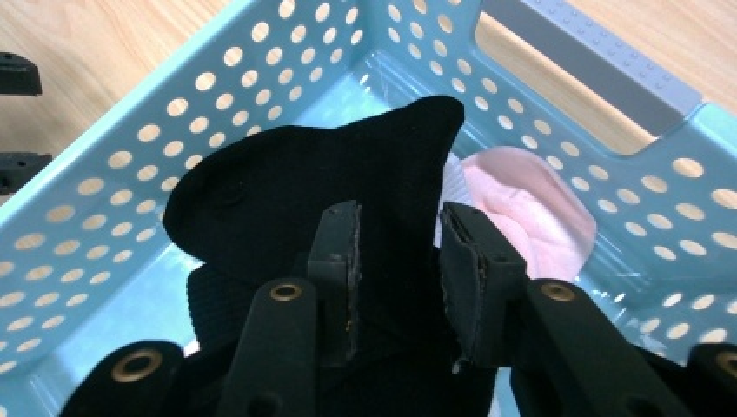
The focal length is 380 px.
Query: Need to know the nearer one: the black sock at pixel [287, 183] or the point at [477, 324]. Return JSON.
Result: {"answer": "point at [477, 324]"}
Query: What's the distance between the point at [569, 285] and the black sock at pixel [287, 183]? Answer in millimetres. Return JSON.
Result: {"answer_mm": 141}
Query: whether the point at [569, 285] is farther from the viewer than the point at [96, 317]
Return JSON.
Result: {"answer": false}
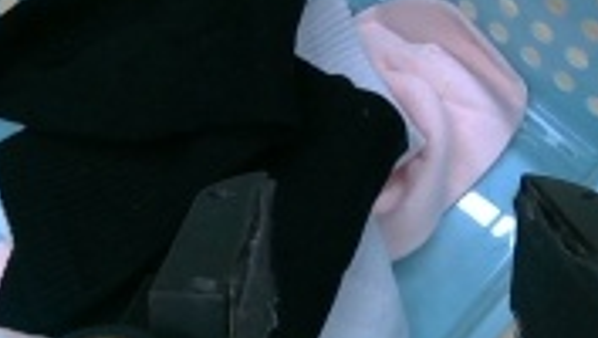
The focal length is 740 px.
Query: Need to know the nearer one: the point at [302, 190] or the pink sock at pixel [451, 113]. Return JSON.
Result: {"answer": "point at [302, 190]"}
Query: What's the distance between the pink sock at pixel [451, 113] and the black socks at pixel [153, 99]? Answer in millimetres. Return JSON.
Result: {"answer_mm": 106}
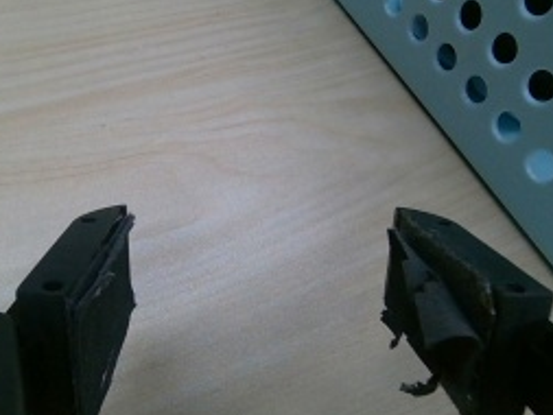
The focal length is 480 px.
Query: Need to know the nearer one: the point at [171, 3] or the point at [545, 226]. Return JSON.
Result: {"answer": "point at [545, 226]"}
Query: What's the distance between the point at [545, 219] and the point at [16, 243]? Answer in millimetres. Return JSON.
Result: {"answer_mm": 149}
